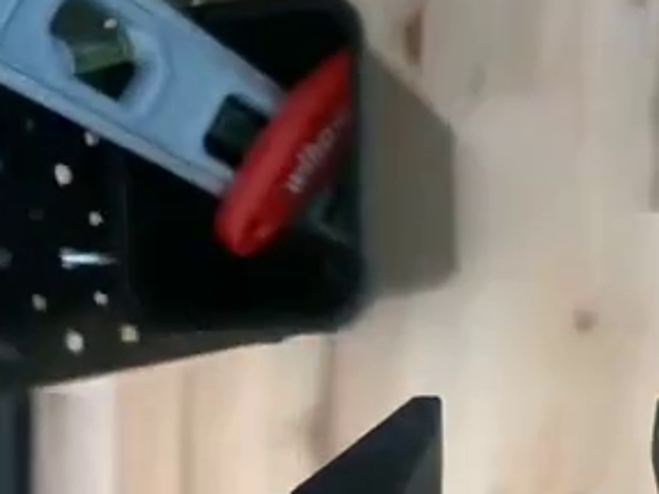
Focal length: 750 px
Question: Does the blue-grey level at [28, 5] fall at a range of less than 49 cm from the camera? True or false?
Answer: True

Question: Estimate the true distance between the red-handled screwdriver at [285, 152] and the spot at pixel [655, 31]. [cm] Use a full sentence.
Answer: distance from the red-handled screwdriver at [285, 152] to the spot at pixel [655, 31] is roughly 23.1 cm

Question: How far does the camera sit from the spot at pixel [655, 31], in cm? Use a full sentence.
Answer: The distance between the lens and the spot at pixel [655, 31] is 36.0 cm.

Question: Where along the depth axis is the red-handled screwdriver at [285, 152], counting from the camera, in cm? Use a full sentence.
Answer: Along the camera's viewing axis, the red-handled screwdriver at [285, 152] is 23.3 cm out.

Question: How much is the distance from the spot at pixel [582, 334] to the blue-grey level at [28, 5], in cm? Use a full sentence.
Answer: The Euclidean distance from the spot at pixel [582, 334] to the blue-grey level at [28, 5] measures 27.8 cm.

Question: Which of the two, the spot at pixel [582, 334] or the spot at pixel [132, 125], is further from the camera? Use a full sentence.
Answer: Between the spot at pixel [582, 334] and the spot at pixel [132, 125], the greater distance from the camera belongs to the spot at pixel [582, 334].

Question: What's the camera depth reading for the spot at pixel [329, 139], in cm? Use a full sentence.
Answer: Measured from the camera, the spot at pixel [329, 139] is 23.6 cm away.

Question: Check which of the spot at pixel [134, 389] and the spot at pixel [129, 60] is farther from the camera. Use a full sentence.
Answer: Of the spot at pixel [134, 389] and the spot at pixel [129, 60], the one with the larger depth is the spot at pixel [134, 389].

